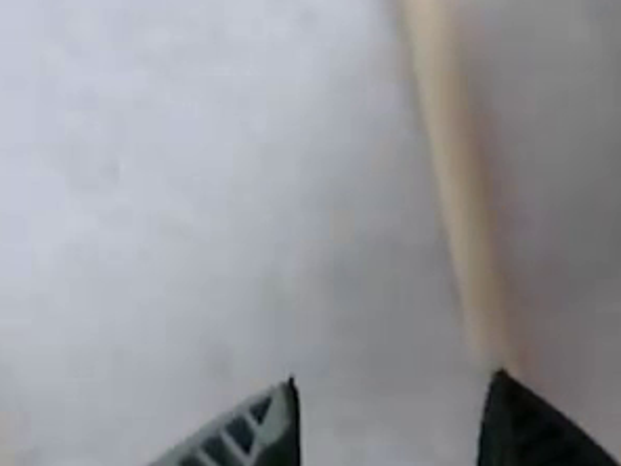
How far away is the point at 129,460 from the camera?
0.467 ft

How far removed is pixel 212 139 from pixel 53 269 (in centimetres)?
3.0

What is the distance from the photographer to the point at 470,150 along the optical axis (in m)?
0.124

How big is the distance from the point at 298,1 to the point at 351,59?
0.033 feet

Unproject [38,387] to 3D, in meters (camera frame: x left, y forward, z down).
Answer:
(0.039, 0.141, 0.023)

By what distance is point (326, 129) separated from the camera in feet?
0.416

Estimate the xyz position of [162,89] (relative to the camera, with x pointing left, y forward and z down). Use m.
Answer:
(0.020, 0.128, -0.019)

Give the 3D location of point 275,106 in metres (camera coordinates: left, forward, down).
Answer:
(0.005, 0.127, -0.017)

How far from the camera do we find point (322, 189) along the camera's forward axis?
0.422 ft

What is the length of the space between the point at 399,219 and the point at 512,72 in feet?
0.081

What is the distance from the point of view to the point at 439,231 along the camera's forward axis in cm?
12.8

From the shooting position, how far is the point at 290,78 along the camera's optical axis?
0.126 metres

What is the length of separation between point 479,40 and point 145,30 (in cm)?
4.4

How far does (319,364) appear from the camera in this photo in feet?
0.443

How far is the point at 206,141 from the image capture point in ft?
0.423

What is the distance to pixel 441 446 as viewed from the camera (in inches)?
5.35

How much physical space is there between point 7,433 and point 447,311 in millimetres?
68
